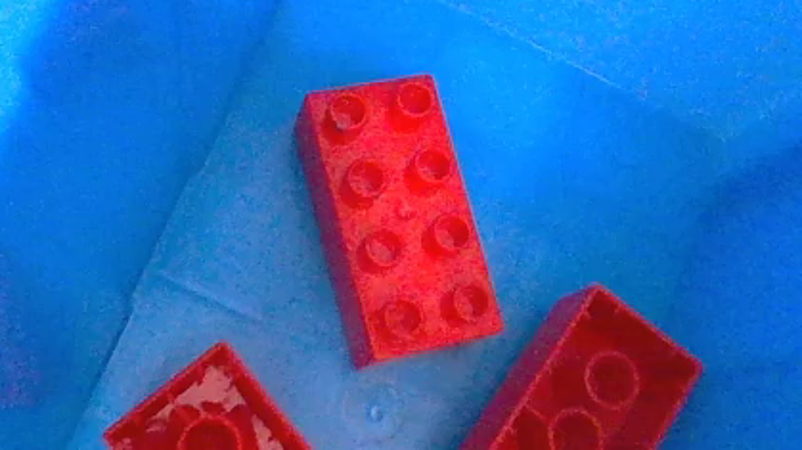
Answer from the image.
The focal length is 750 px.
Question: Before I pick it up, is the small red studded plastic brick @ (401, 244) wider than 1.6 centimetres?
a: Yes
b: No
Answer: a

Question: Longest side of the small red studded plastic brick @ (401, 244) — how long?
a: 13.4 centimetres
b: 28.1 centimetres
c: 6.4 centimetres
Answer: c

